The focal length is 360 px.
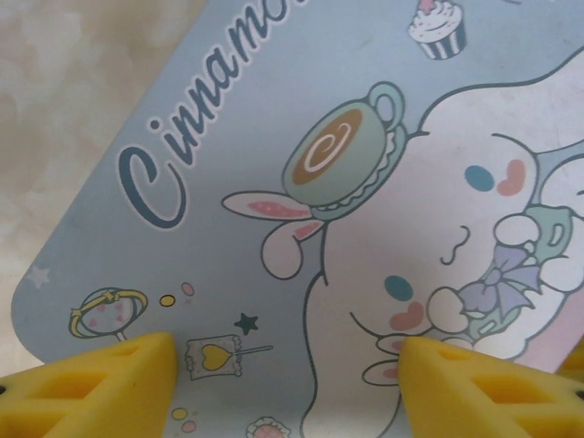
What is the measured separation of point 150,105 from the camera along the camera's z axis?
0.294ft

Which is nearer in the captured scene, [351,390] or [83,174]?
[351,390]

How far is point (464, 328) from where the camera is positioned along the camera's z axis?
0.09 metres

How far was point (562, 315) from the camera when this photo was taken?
0.09 m

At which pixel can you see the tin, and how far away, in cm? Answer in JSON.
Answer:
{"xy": [228, 137], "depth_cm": 9.0}

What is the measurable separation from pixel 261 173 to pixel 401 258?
0.138 ft

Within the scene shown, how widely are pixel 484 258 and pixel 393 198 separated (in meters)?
0.03

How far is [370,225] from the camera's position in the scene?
0.300 feet

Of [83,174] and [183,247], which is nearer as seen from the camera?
[183,247]

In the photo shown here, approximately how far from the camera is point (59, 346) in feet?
0.32

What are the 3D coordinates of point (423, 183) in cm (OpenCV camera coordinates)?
(3.5, -1.0, 9.0)

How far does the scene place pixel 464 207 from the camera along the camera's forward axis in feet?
0.29

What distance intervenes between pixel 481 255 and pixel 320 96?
0.187 feet

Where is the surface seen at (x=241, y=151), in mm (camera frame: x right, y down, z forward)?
(-11, -18, 90)

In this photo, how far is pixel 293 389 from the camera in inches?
3.83

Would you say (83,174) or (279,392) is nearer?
(279,392)

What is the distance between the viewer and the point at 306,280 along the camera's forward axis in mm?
94

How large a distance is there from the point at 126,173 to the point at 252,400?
0.07m
